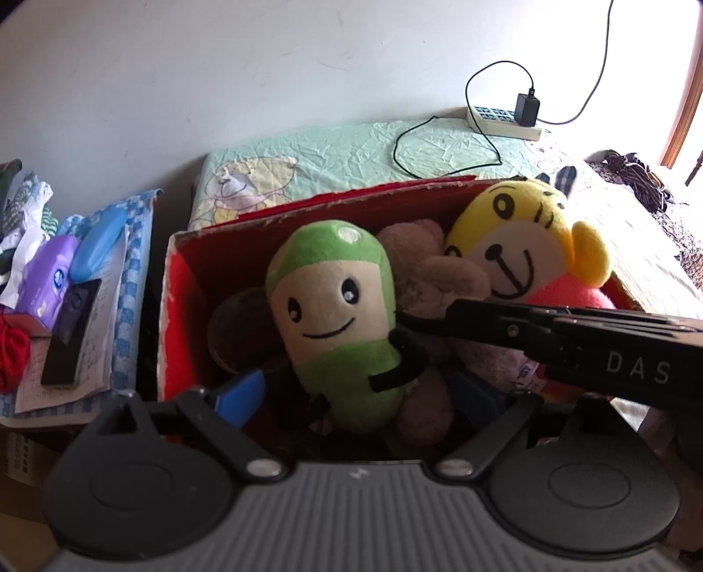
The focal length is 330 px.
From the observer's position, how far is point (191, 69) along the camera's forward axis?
1.342ft

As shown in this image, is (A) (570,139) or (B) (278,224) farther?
(A) (570,139)

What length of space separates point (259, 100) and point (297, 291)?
19.80 inches

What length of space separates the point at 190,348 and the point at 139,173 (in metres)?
0.552

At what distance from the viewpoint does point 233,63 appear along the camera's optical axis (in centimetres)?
43.2

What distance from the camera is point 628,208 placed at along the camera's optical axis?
0.462 m

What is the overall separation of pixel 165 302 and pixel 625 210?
2.275 ft

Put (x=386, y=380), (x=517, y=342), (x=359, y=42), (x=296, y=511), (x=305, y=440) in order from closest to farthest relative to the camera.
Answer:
1. (x=296, y=511)
2. (x=517, y=342)
3. (x=386, y=380)
4. (x=305, y=440)
5. (x=359, y=42)

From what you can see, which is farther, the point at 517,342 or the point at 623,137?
the point at 623,137

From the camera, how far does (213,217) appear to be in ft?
1.340

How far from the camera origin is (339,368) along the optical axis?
17.1cm

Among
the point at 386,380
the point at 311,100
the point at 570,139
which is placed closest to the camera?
the point at 386,380

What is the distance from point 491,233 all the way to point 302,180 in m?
0.335

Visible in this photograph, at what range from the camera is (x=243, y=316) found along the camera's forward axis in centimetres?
25.6

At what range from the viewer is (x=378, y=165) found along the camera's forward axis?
490 millimetres

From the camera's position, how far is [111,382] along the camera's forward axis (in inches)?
10.46

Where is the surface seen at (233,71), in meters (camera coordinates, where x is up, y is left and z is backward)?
(0.385, 0.224, -0.442)

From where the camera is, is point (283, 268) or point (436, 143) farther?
point (436, 143)

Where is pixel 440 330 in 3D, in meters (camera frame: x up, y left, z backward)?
(-0.022, -0.044, -0.182)

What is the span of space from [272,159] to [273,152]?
2.6cm

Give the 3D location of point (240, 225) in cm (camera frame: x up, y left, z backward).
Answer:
(4.5, 8.1, -20.4)

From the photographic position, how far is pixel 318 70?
1.605 ft

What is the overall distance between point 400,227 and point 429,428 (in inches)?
5.34
